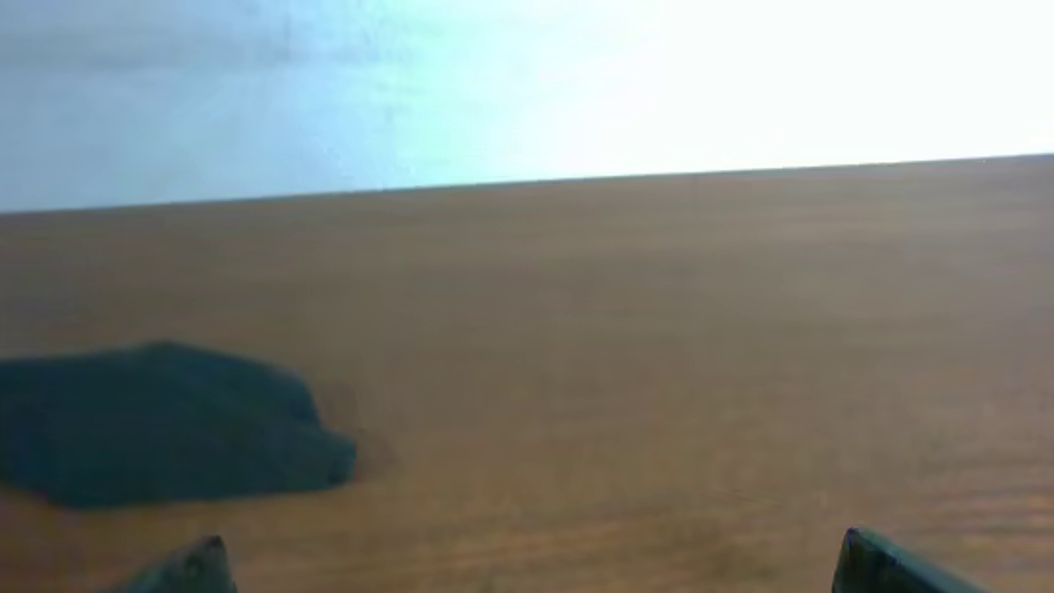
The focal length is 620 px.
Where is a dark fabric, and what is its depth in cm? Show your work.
Pixel: (157, 421)
Opposite edges: (137, 349), (140, 502)
Apparent size = √((140 − 137)² + (502 − 349)²) = 153 px
Real size ≈ 7.5 cm
Depth = focal length × real size / apparent size = 620 × 7.5 / 153 = 30.4 cm
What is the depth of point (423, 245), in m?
0.485
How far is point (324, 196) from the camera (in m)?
0.569
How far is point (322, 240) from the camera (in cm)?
49.8
